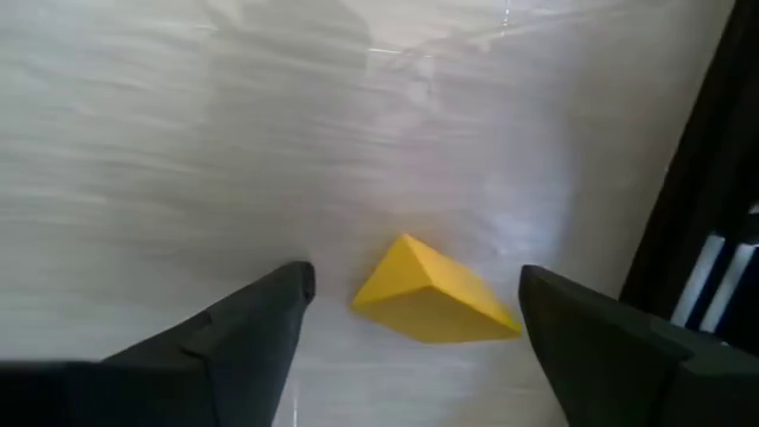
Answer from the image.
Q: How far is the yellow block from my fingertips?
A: 1.4 centimetres
